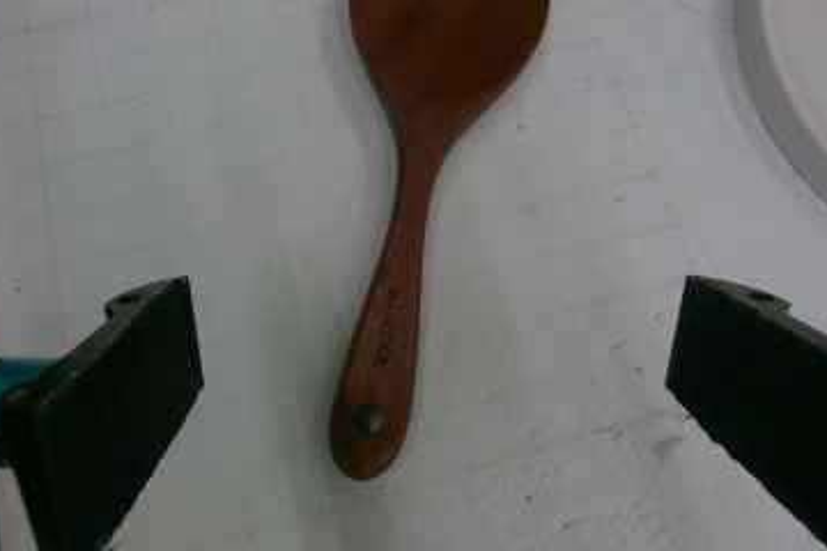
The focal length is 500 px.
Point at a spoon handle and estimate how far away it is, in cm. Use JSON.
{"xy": [373, 396], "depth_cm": 14.7}
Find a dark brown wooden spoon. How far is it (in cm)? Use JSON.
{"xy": [444, 49], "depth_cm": 17.6}
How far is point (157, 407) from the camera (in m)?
0.080
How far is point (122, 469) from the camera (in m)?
0.071
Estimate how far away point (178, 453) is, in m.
0.155
